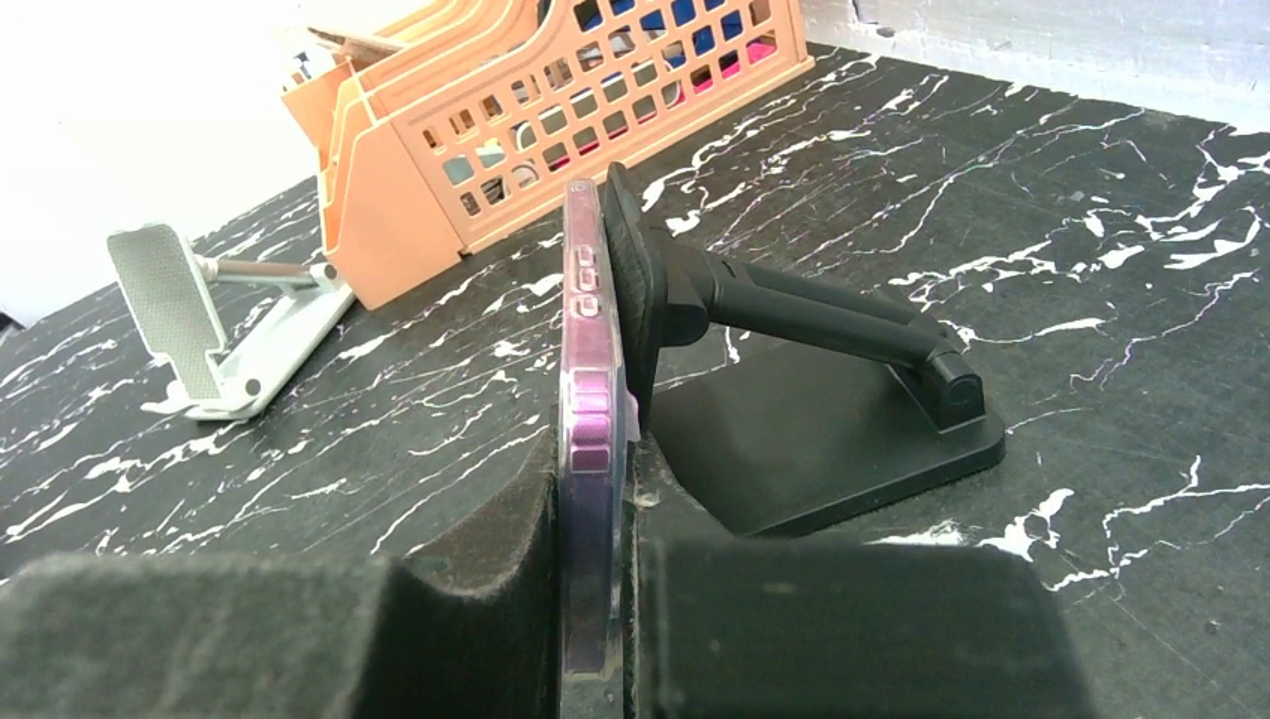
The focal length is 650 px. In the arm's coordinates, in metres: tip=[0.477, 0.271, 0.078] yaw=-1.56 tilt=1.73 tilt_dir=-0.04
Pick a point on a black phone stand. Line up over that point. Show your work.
Black phone stand: pixel (839, 427)
Spot straight below the gripper: (680, 586)
Error right in the picture ≈ 0.056 m
Error up in the picture ≈ 0.039 m
Picture right, in the arm's axes = (cos(yaw), sin(yaw)) = (cos(-1.56), sin(-1.56)) = (0.011, -1.000)
Picture up, in the arm's axes = (-sin(yaw), cos(yaw)) = (1.000, 0.011)
Move = error right × picture right + error up × picture up = 0.056 × (0.011, -1.000) + 0.039 × (1.000, 0.011) = (0.040, -0.056) m
Goal = tip + move = (0.477, 0.271) + (0.040, -0.056) = (0.517, 0.215) m
Distance to move = √(0.040² + (-0.056)²) = 0.069 m
Lined up already (within 0.02 m)? 0.069 ≥ 0.02, so no
